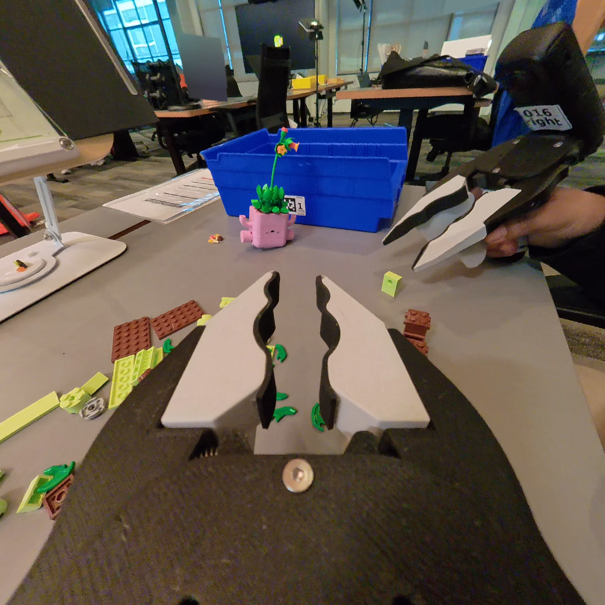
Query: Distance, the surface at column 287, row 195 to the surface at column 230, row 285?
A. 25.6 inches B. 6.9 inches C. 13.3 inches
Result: B. 6.9 inches
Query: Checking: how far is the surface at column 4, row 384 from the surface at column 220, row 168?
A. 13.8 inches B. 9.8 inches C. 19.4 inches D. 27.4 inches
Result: A. 13.8 inches
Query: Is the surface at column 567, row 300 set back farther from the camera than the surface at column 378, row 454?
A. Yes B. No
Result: A. Yes
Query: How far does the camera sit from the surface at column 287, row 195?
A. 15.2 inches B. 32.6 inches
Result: A. 15.2 inches
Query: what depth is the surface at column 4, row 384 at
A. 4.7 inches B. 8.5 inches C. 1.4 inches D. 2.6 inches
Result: B. 8.5 inches
